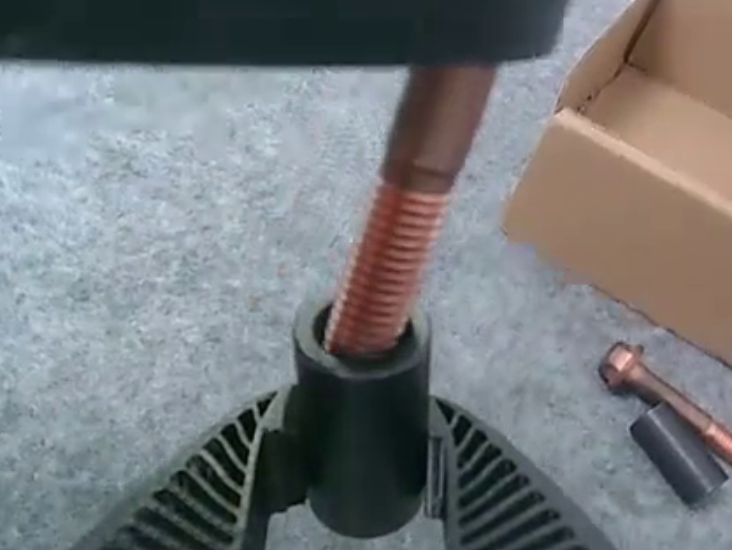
farther from camera: the sleeve at <362, 464> or the surface at <546, 83>? Return JSON. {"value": "surface at <546, 83>"}
Estimate depth: the surface at <662, 81>. (Unit: cm) A rough figure will do. Return JSON. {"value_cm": 45}
Where along the depth axis is the surface at <401, 306>, counting from the camera? (Unit: cm) A rough figure will do. Return JSON. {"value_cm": 10}
For this image, determine the depth of the surface at <662, 171>. (Unit: cm) A rough figure will do. Return JSON. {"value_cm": 29}
Is the surface at <122, 299> nearer than 12 cm to the camera or not? Return JSON. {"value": false}
